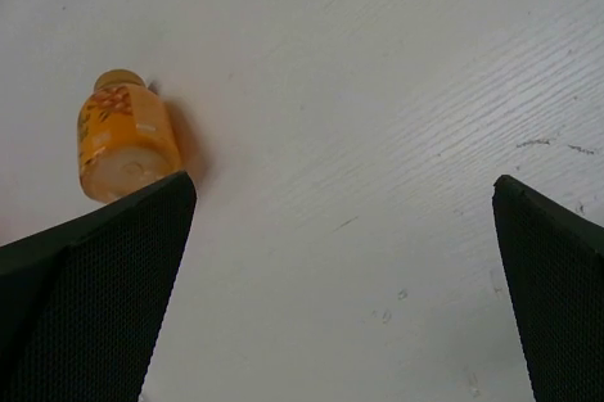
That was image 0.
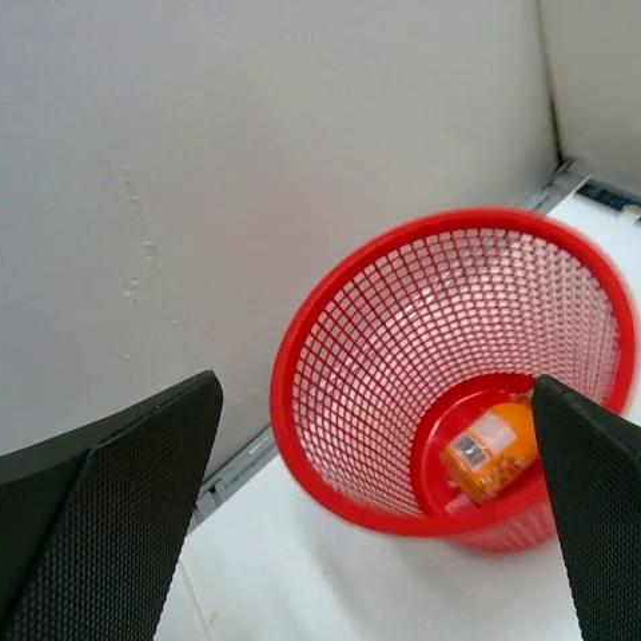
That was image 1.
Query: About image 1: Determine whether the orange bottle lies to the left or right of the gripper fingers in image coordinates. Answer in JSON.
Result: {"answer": "right"}
